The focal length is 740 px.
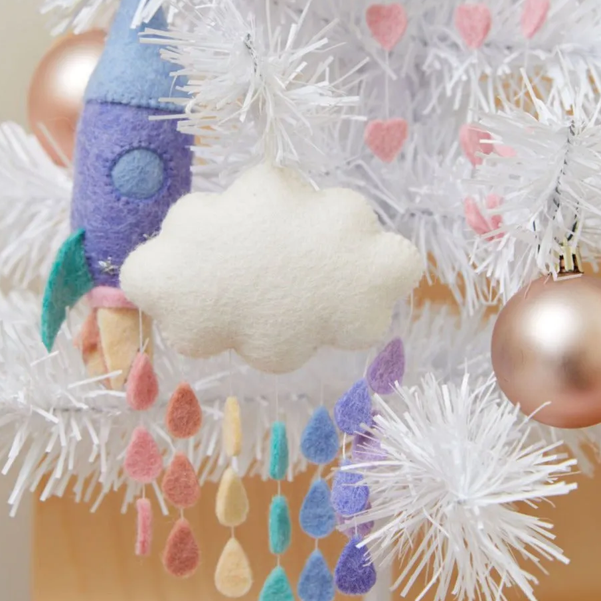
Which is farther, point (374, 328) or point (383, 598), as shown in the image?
point (383, 598)

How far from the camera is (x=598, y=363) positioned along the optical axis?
1.20 feet

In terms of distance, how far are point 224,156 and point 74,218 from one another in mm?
107

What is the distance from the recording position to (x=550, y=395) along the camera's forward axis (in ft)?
1.23

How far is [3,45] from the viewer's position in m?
0.80

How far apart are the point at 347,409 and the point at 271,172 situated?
139 mm

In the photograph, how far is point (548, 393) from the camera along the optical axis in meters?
0.37

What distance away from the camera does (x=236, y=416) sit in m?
0.45

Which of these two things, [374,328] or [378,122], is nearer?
[374,328]

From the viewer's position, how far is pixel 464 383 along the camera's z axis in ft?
1.24

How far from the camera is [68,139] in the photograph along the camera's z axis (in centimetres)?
57

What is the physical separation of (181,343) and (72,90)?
0.27 m

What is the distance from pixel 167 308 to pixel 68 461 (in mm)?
174

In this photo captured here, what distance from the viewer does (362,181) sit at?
530mm

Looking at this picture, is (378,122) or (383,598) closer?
(378,122)

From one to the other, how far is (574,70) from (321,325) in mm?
280

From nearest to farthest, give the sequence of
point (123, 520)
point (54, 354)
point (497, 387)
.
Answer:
point (54, 354), point (497, 387), point (123, 520)

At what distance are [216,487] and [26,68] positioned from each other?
0.52 metres

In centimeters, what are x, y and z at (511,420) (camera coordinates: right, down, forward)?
(10, 6, 36)

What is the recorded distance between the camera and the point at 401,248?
0.39 m

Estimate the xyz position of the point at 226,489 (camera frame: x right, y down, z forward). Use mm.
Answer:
(-48, 121, 473)

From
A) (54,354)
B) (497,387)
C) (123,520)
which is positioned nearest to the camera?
(54,354)

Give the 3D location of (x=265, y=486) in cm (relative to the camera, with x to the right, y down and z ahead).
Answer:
(-4, 22, 86)
